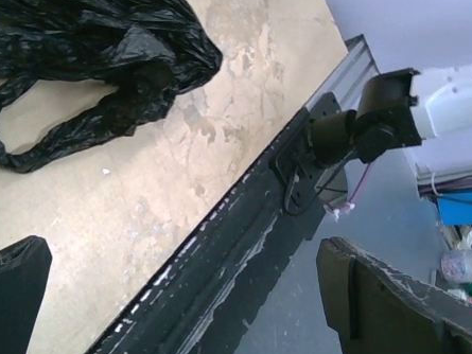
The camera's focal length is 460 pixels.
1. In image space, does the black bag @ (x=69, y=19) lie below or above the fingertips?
above
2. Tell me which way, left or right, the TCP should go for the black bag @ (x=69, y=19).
left
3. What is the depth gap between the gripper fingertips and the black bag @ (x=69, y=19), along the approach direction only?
20.5 cm
